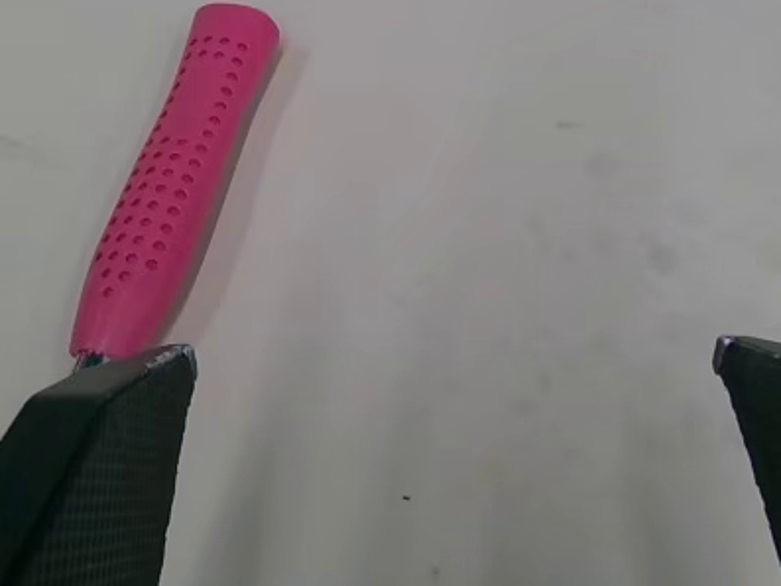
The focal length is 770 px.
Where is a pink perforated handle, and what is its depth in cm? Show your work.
Location: (148, 252)
Edge pixels: (134, 169), (216, 203)
Apparent span = √((216 − 134)² + (203 − 169)²) = 89 px
True span ≈ 2.0 cm
Depth = focal length × true span ÷ apparent span = 770 × 2.0 ÷ 89 = 17.3 cm
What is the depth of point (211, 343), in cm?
17.4
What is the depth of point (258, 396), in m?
0.17
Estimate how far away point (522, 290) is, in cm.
17.5
